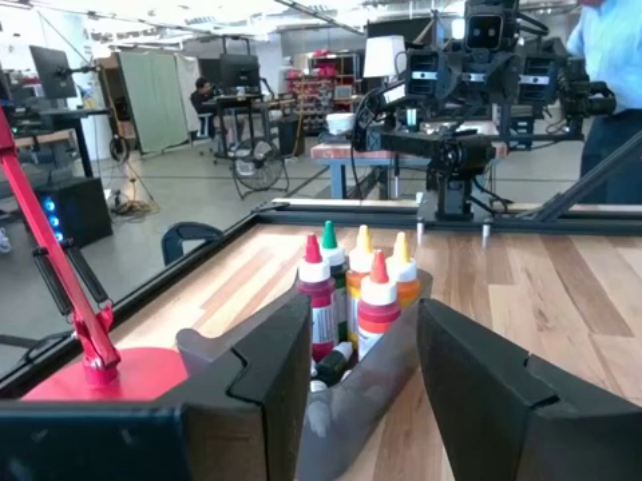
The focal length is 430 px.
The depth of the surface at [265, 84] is 178.1 inches.
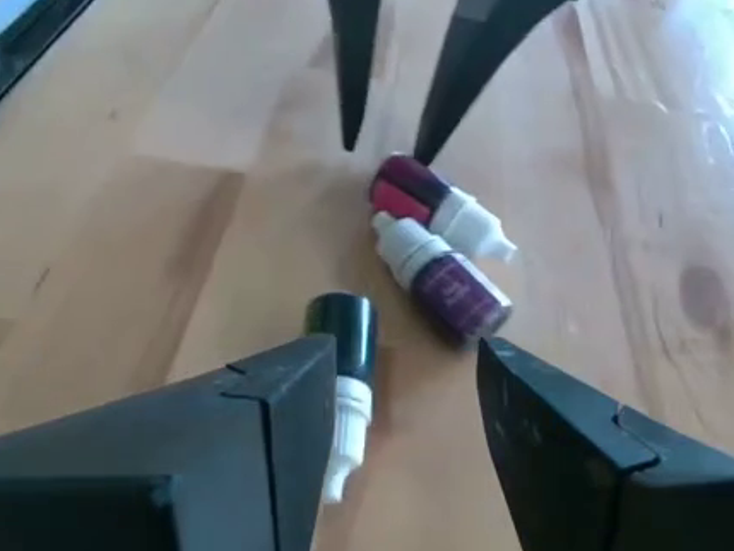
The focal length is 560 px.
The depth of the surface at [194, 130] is 7.9 inches.
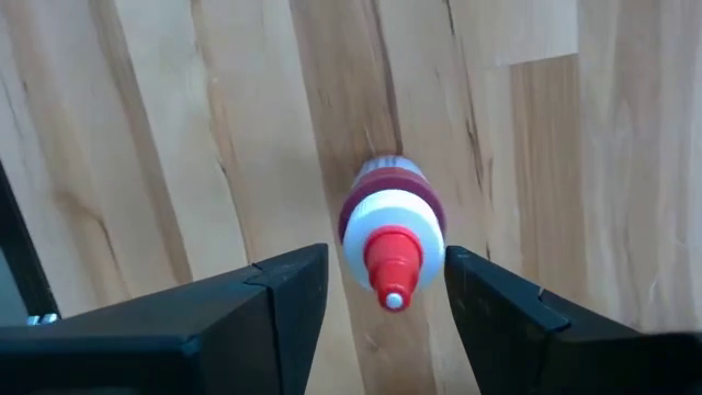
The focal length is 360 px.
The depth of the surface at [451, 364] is 8.2 inches.
